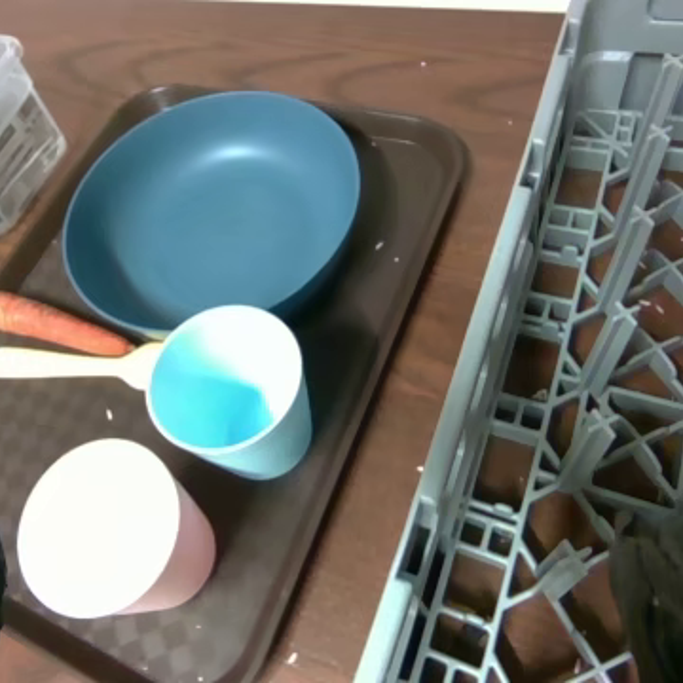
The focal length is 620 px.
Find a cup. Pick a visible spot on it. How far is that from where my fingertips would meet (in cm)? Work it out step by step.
Where the fingertips would meet: at (292, 564), depth ≈ 9.5 cm
Cup: at (116, 539), depth ≈ 26.7 cm
Forward = object depth − fingertip depth = 26.7 − 9.5 = 17.2 cm
Right of the fingertips ≈ -7.7 cm
Down from the fingertips ≈ 5.3 cm
Distance = √(forward² + right² + down²) = √(17.2² + (-7.7)² + 5.3²) = 19.6 cm
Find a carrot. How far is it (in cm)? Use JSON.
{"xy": [10, 313], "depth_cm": 42.1}
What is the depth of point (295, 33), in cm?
54.3
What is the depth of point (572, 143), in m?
0.403
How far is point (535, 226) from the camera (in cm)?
34.4
